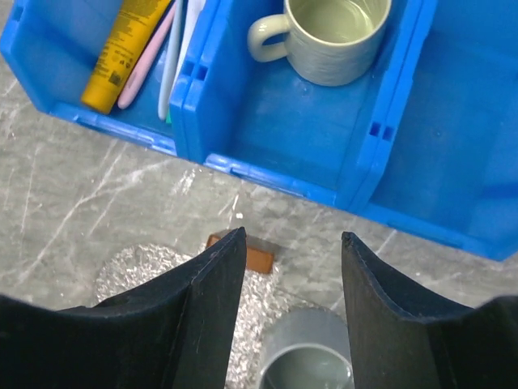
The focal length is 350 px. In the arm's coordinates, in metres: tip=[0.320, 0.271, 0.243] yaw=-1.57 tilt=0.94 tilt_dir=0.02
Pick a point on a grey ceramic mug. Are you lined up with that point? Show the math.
Grey ceramic mug: pixel (316, 336)
Spot straight below the gripper: (305, 224)
Error right in the picture ~ 0.012 m
Error up in the picture ~ -0.094 m
Picture right, in the arm's axes = (cos(yaw), sin(yaw)) = (cos(-1.57), sin(-1.57)) = (0.001, -1.000)
Picture up, in the arm's axes = (-sin(yaw), cos(yaw)) = (1.000, 0.001)
Move = error right * picture right + error up * picture up = 0.012 * (0.001, -1.000) + (-0.094) * (1.000, 0.001) = (-0.094, -0.012) m
New position = tip + move = (0.320, 0.271) + (-0.094, -0.012) = (0.226, 0.259) m
Distance to move = sqrt((-0.094)**2 + (-0.012)**2) = 0.095 m
Lined up (within 0.02 m)? 0.095 >= 0.02, so no
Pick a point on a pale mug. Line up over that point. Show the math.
Pale mug: pixel (330, 28)
Spot straight below the gripper: (305, 224)
Error right in the picture ~ 0.028 m
Error up in the picture ~ 0.212 m
Picture right, in the arm's axes = (cos(yaw), sin(yaw)) = (cos(-1.57), sin(-1.57)) = (0.001, -1.000)
Picture up, in the arm's axes = (-sin(yaw), cos(yaw)) = (1.000, 0.001)
Move = error right * picture right + error up * picture up = 0.028 * (0.001, -1.000) + 0.212 * (1.000, 0.001) = (0.212, -0.028) m
New position = tip + move = (0.320, 0.271) + (0.212, -0.028) = (0.532, 0.243) m
Distance to move = sqrt(0.212**2 + (-0.028)**2) = 0.214 m
Already lined up (within 0.02 m)? 0.214 >= 0.02, so no
